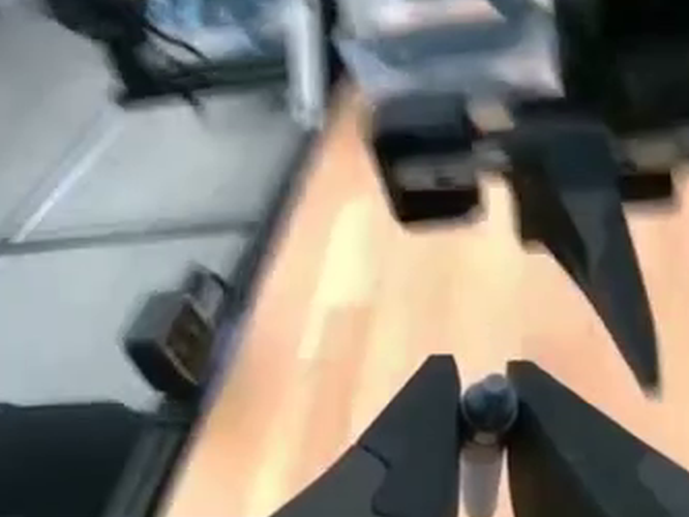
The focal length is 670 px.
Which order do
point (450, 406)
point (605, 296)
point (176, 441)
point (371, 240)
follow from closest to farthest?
point (450, 406) < point (605, 296) < point (176, 441) < point (371, 240)

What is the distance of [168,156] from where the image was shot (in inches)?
107.00

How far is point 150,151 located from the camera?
109.47 inches

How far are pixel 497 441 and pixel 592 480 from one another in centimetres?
3.0

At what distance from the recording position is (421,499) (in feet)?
0.201

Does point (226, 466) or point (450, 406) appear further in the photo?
point (226, 466)

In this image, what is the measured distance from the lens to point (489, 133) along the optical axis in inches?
8.47

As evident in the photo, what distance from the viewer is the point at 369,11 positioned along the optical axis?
27.05 inches

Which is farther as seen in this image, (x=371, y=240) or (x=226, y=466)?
(x=371, y=240)

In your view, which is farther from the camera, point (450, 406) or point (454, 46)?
point (454, 46)

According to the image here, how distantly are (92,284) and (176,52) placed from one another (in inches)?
57.55

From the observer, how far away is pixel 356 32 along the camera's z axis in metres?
0.683

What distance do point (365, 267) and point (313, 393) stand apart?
0.112 meters

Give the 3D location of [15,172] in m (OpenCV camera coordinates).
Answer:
(-1.360, -0.356, 2.954)

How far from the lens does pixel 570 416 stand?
0.080 meters

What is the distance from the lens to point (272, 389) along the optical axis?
404 mm

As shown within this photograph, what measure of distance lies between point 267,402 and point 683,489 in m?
0.351

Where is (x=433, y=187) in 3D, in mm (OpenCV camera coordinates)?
(31, -24, 229)

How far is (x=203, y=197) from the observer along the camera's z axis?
7.802 feet

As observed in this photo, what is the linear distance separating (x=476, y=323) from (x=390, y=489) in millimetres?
346

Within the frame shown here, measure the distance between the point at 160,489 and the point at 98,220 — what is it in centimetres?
222.6

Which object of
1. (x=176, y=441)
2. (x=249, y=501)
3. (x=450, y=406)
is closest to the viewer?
(x=450, y=406)

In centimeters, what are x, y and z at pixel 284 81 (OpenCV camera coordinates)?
(-6.2, -19.0, 73.7)
